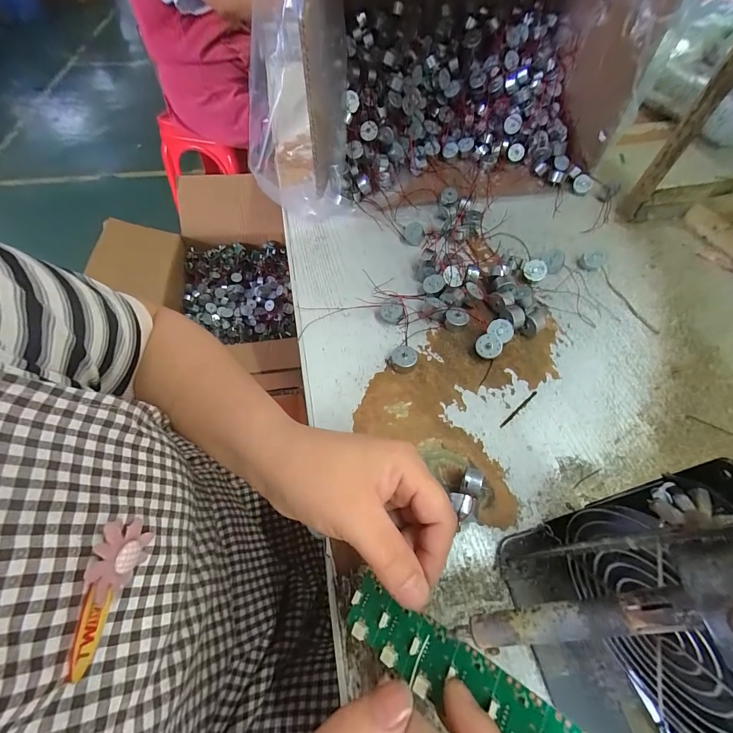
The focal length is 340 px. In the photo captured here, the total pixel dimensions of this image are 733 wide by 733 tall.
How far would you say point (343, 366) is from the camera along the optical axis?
1.054ft

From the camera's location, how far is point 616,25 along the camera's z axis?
39.0 centimetres

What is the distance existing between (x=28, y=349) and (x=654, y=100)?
1002 mm

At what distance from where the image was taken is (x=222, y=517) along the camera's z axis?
0.348 meters

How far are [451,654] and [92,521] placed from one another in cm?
18.9

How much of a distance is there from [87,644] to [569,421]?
0.343 meters

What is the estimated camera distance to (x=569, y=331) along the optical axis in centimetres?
34.6

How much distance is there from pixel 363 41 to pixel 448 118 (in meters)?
0.153

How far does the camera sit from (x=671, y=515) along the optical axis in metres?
0.113

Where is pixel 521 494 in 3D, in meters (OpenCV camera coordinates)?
(0.119, 0.098, 0.259)

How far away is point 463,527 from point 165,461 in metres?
0.211

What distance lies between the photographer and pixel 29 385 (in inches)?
6.46

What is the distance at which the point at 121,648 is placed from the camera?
0.557ft

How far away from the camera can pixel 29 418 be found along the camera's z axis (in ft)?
0.532

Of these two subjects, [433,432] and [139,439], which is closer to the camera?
[139,439]

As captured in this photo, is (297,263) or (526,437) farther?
(297,263)

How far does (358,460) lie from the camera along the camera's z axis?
0.583 feet

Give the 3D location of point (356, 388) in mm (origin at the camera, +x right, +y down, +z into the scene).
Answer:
(-10, 21, 308)

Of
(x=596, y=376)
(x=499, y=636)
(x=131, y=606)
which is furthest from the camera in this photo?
(x=596, y=376)

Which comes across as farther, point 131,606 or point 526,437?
point 526,437

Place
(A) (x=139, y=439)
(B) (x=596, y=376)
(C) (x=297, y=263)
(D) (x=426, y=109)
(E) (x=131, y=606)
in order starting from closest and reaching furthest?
(E) (x=131, y=606) → (A) (x=139, y=439) → (B) (x=596, y=376) → (C) (x=297, y=263) → (D) (x=426, y=109)

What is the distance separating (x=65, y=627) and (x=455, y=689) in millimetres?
173

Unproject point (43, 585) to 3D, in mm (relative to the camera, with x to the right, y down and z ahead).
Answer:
(-139, 94, 145)
